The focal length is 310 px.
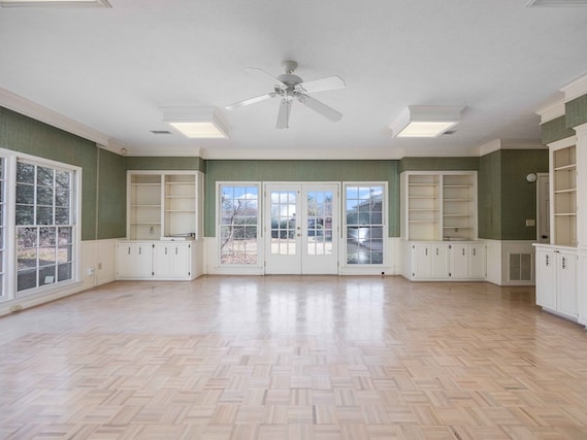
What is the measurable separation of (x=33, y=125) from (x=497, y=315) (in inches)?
281

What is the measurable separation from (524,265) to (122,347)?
687 cm

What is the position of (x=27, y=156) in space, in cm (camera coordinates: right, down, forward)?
(-382, -92, 456)

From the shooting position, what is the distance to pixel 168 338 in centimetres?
336

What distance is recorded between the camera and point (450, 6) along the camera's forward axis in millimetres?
2249

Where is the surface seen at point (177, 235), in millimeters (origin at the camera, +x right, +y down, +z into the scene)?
(-2621, 354, 7092)

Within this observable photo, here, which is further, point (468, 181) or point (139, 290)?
point (468, 181)

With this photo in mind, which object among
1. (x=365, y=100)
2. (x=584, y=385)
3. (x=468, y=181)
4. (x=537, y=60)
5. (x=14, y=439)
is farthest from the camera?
(x=468, y=181)

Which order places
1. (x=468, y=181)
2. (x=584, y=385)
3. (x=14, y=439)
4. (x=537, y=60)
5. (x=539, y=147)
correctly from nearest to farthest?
(x=14, y=439), (x=584, y=385), (x=537, y=60), (x=539, y=147), (x=468, y=181)

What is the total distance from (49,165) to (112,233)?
6.37 feet

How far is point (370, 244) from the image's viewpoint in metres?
7.15

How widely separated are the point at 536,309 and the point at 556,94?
2956 millimetres

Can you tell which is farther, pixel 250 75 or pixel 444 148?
pixel 444 148

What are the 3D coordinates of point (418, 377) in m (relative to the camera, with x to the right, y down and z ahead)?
(1.01, 1.27, 2.43)

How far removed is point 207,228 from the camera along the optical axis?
7306 mm

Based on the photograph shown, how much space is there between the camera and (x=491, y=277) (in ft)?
20.5

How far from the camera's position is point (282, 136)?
19.2ft

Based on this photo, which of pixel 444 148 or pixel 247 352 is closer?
pixel 247 352

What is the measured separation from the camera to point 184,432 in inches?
72.9

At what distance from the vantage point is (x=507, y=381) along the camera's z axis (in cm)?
234

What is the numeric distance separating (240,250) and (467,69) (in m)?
5.65

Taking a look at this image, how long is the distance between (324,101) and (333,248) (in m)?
3.86

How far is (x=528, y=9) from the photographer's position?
7.39 ft
